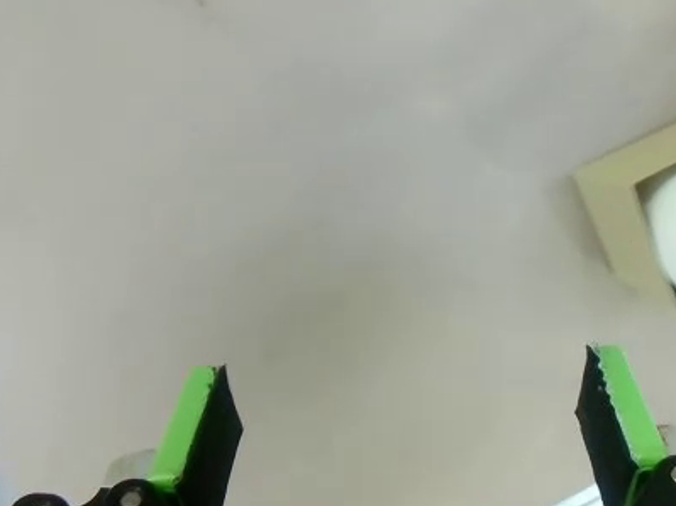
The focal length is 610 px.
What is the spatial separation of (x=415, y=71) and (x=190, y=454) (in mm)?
308

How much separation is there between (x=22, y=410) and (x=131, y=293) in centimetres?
14.1

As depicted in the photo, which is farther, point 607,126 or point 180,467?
point 607,126

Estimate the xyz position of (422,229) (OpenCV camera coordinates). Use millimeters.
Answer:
(54, -15, 387)

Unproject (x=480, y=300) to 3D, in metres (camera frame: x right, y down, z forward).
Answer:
(0.093, 0.032, 0.395)

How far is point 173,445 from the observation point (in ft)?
0.369

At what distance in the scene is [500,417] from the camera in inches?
16.21

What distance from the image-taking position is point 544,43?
0.362 m

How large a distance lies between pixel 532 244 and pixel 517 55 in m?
0.124

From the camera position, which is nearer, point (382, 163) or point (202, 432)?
point (202, 432)

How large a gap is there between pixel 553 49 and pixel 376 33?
0.115m

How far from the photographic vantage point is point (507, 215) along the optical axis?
0.384m

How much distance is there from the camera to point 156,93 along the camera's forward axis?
0.374 metres

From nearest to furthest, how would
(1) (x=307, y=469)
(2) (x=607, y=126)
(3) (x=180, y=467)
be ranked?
(3) (x=180, y=467) < (2) (x=607, y=126) < (1) (x=307, y=469)

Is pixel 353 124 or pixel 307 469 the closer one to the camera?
pixel 353 124

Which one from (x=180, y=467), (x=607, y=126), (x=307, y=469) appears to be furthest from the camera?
(x=307, y=469)

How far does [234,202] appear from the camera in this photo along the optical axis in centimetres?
38.7

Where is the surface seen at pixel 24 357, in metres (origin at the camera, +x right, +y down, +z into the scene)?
(-0.233, 0.080, 0.412)

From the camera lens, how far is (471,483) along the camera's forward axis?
42.3 centimetres

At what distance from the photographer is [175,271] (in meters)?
0.396

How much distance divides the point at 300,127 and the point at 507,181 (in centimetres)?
13.6

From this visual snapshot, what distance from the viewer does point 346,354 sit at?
15.92 inches

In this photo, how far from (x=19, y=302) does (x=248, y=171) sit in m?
0.196
